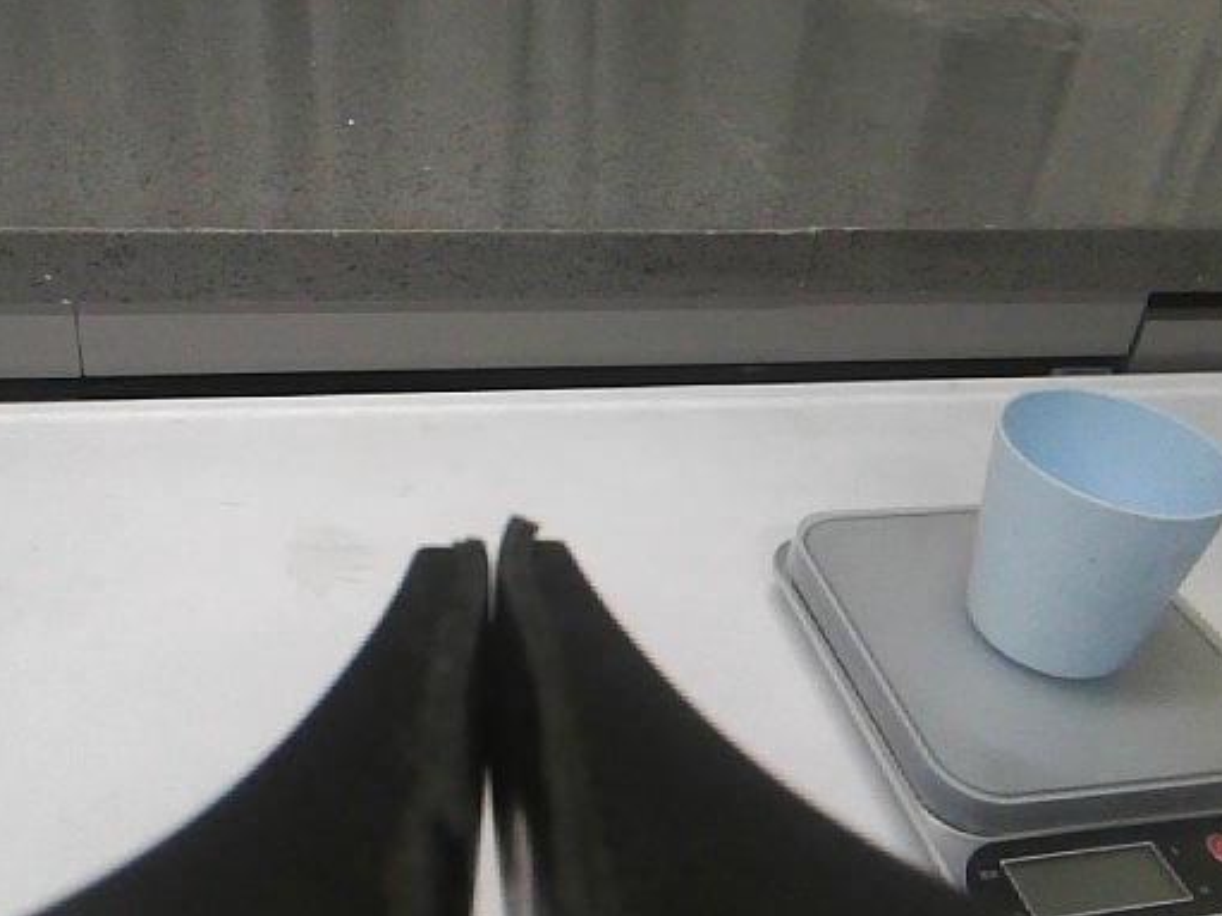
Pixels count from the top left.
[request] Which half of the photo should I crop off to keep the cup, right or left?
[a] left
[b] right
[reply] [a]
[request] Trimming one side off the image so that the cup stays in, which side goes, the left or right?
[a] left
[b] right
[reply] [a]
